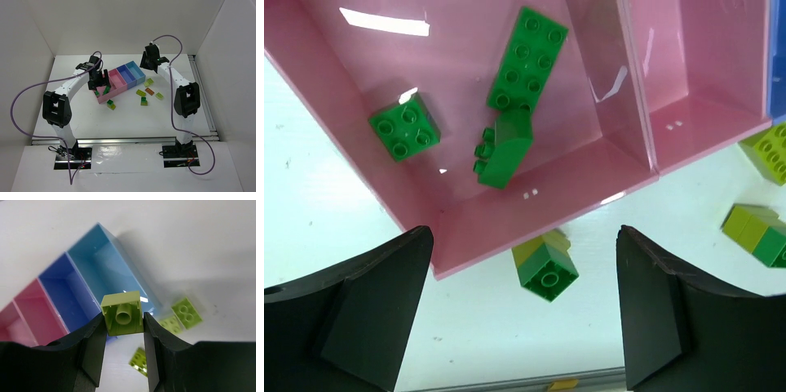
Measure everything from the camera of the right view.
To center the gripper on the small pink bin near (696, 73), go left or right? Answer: right
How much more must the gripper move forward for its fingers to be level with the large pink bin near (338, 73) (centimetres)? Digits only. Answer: 9.0
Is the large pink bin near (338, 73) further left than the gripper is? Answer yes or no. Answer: yes
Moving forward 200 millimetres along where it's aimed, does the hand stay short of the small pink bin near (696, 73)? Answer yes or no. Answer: no
